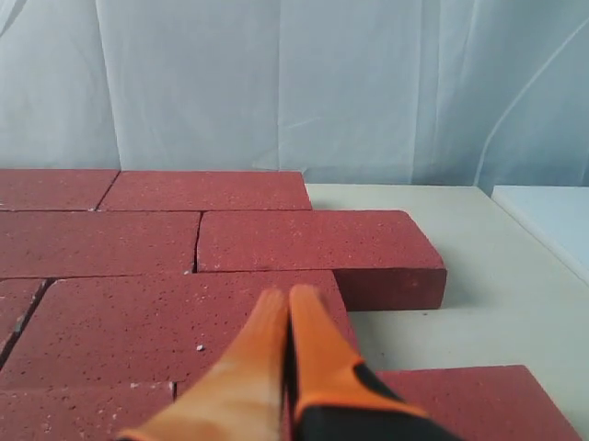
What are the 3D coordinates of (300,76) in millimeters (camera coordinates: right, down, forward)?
(11, -184, 668)

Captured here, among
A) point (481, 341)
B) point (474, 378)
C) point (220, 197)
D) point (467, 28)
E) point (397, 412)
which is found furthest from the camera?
point (467, 28)

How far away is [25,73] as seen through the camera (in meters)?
0.656

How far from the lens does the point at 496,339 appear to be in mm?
410

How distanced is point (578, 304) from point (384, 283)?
0.209 meters

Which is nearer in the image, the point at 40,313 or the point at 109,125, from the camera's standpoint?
the point at 40,313

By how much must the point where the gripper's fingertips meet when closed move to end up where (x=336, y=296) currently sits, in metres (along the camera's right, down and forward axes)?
(0.036, 0.047, 0.255)

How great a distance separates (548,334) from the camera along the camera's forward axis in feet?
1.377

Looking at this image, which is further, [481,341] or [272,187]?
[272,187]

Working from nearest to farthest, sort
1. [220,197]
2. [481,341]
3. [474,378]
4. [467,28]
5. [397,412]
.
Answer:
[397,412] < [474,378] < [481,341] < [220,197] < [467,28]

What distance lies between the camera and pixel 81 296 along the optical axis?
1.177ft

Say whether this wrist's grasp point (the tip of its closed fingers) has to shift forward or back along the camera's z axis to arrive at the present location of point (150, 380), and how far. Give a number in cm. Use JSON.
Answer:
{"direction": "forward", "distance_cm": 16.9}

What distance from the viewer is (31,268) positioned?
0.389 m

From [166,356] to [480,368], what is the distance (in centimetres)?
21.3

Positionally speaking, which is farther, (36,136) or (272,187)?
(36,136)

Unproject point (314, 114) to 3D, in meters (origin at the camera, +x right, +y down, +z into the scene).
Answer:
(0.032, -0.133, 0.693)

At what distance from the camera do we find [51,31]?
2.079 ft

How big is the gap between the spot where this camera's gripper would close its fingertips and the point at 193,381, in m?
0.199

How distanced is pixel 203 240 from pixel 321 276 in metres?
0.124

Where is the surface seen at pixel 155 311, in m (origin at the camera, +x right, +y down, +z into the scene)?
(-0.104, 0.084, 0.347)

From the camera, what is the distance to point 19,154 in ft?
2.319

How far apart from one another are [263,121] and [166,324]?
1.383 ft

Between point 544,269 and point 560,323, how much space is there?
9.8 centimetres

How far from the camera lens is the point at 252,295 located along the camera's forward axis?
370 mm

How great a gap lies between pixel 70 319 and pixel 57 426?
95 millimetres

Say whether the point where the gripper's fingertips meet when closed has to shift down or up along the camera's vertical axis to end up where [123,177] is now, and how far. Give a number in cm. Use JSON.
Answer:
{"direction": "up", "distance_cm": 6.2}

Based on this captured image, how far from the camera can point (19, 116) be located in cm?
68.2
